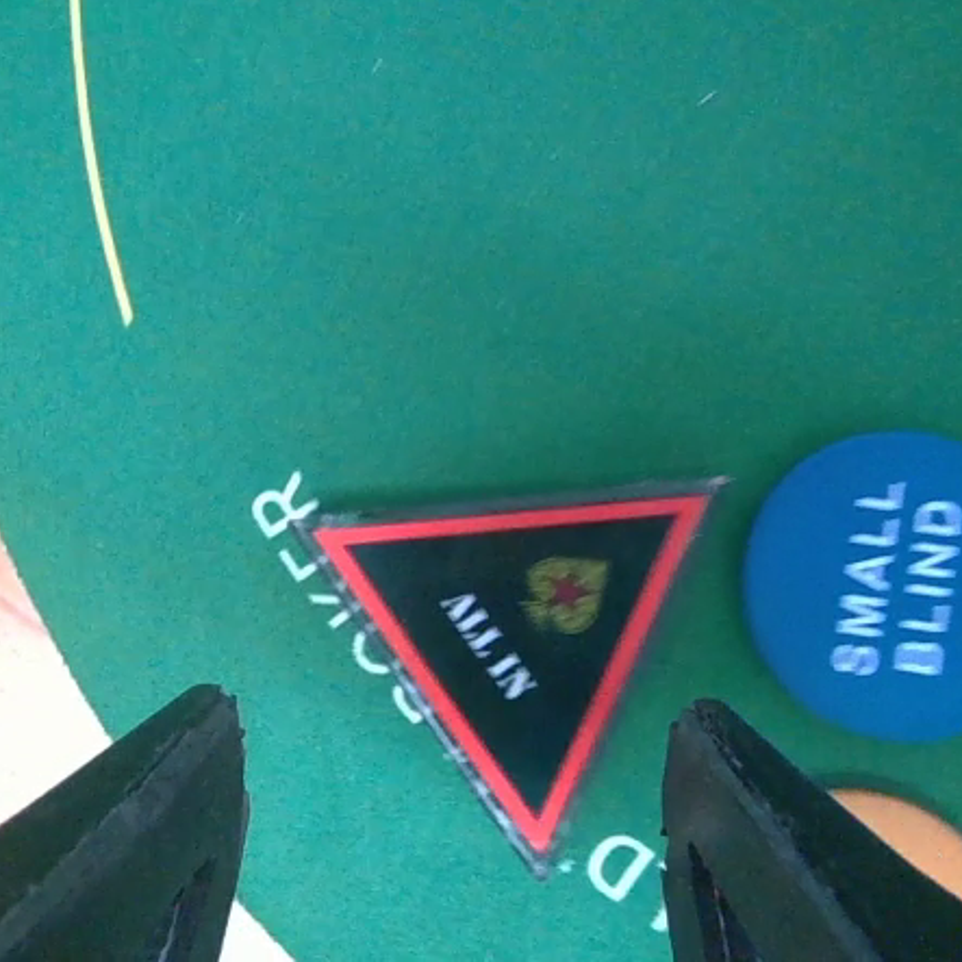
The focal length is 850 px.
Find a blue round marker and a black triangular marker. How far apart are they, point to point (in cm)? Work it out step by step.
Blue round marker: pixel (902, 561), depth ≈ 13.4 cm
Black triangular marker: pixel (511, 613), depth ≈ 13.3 cm
Gap across the image ≈ 6.3 cm
Depth gap = 13.4 - 13.3 = 0.1 cm
Distance = √(gap across the image² + depth gap²) = √(6.3² + 0.1²) = 6.3 cm
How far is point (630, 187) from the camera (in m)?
0.141
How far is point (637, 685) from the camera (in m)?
0.136
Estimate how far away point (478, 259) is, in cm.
14.2
